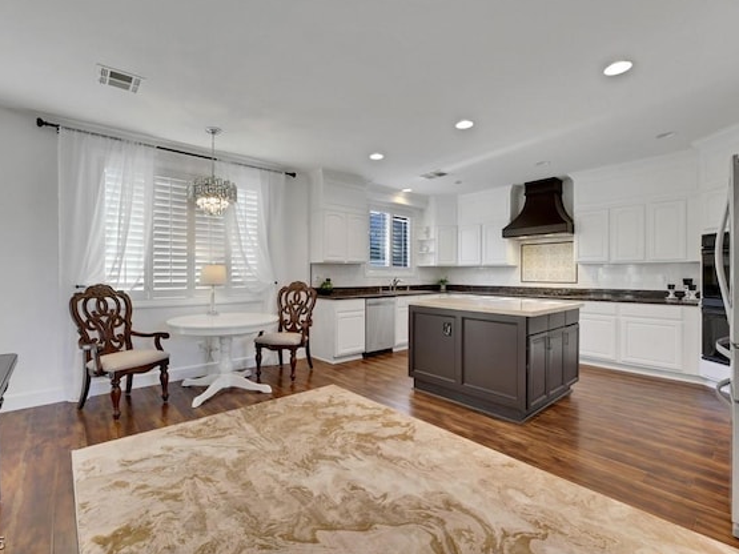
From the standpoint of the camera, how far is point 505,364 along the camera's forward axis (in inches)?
127

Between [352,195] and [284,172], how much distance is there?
41.1 inches

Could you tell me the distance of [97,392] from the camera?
365cm

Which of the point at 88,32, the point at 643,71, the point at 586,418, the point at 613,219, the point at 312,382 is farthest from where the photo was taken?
the point at 613,219

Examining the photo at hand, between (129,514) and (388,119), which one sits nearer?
(129,514)

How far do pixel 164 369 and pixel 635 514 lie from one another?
3.64m

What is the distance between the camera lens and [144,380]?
13.0ft

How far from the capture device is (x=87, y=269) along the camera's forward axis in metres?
3.52

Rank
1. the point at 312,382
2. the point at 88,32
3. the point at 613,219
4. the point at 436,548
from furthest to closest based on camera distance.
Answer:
the point at 613,219 → the point at 312,382 → the point at 88,32 → the point at 436,548

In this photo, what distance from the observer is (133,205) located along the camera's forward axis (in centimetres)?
380

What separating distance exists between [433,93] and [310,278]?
10.2 feet

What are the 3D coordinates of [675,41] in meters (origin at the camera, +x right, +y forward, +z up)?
(1.87, 2.35, 1.44)

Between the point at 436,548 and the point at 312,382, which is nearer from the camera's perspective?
the point at 436,548

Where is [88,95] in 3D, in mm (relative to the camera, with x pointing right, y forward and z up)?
(-2276, 2928, 1472)

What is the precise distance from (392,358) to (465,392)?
6.59 feet

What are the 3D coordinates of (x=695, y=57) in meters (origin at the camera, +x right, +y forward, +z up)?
(2.14, 2.53, 1.44)

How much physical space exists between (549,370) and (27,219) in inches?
194

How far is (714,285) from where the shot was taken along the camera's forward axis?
3.89 m

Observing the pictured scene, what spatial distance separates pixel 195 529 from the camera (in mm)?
1777

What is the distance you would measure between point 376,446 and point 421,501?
66 cm

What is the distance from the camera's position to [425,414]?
3.27 meters

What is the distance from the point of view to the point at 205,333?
10.8 ft

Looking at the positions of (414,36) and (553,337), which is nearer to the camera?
(414,36)
